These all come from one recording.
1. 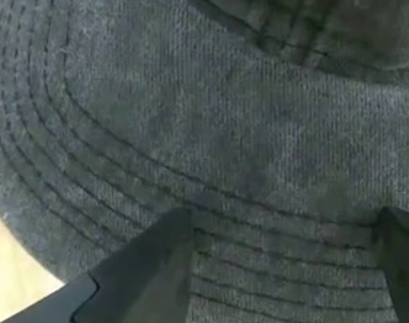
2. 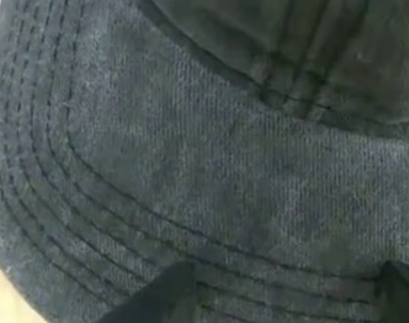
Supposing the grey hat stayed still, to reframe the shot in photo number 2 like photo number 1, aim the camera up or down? down
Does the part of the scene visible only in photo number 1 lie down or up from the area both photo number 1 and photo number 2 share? down
